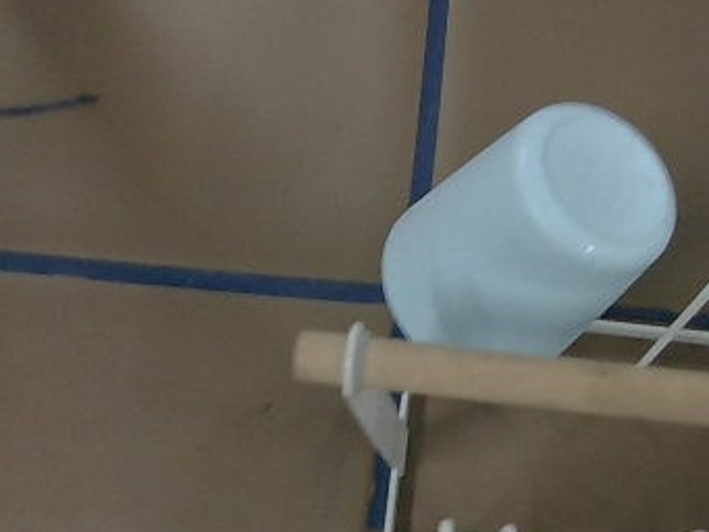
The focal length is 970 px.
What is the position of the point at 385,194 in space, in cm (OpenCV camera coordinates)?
(1.5, -3.4, 45.6)

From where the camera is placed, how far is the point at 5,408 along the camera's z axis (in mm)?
448

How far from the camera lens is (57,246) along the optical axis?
1.542 ft

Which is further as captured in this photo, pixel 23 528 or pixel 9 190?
pixel 9 190

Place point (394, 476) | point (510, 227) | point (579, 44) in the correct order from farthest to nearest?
point (579, 44) > point (394, 476) > point (510, 227)

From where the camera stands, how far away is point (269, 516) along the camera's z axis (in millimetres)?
417

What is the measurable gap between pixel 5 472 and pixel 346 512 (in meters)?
0.148

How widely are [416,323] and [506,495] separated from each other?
0.120 m

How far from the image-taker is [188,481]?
426 mm

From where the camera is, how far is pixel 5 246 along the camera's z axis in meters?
0.474

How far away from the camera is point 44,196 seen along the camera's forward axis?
479mm

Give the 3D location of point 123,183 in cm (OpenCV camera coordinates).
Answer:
(-10.8, -3.9, 47.6)

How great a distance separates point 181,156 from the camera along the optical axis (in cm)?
47.7

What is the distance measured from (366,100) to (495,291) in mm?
200

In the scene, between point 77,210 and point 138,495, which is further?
point 77,210

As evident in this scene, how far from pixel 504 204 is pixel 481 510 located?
0.555ft

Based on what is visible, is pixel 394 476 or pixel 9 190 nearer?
pixel 394 476

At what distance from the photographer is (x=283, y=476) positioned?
0.421m

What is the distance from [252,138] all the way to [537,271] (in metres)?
0.224

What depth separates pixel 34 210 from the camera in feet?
1.567

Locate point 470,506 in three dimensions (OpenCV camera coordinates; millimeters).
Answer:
(49, 101, 404)

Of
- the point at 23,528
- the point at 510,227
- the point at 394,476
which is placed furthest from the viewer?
the point at 23,528

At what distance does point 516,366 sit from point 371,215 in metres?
0.218
